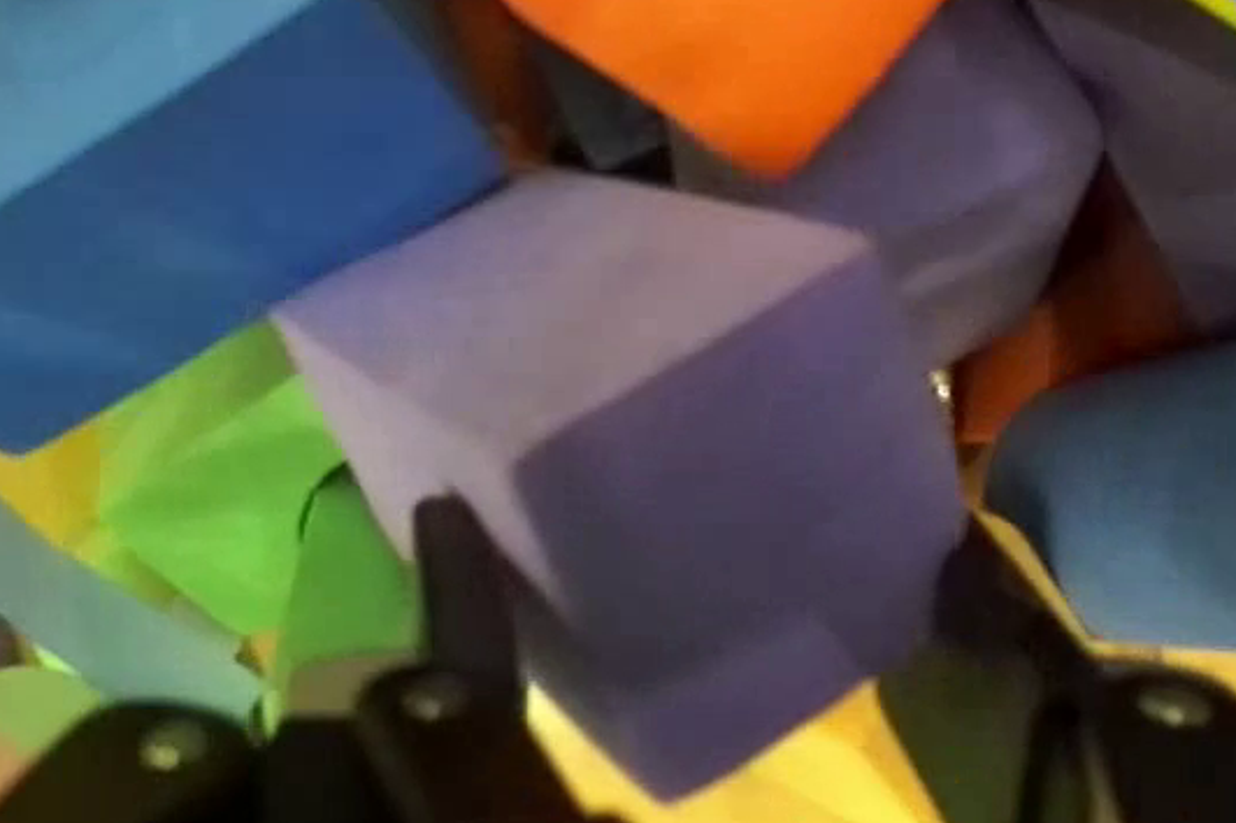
Planning a pinch grasp on the purple block at column 619, row 363: how wide is it?
Answer:
around 0.041 m
Estimate how far from the lens the blue block at column 238, row 147 is.
Answer:
around 0.178 m
